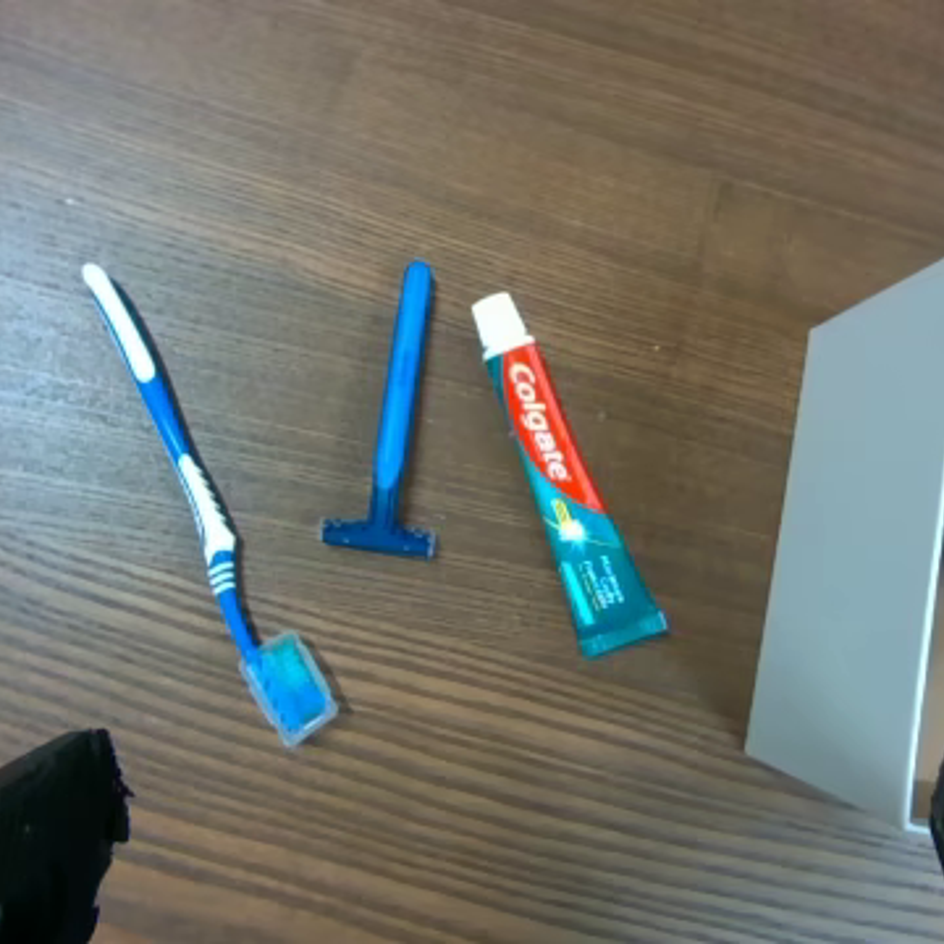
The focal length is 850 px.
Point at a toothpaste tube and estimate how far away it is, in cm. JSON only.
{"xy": [614, 612], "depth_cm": 32.9}
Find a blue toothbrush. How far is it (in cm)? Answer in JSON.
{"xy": [276, 664], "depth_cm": 30.3}
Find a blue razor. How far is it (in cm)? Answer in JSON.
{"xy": [381, 536], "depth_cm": 31.8}
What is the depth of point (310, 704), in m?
0.30
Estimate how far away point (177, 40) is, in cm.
33.4
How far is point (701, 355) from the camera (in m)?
0.36
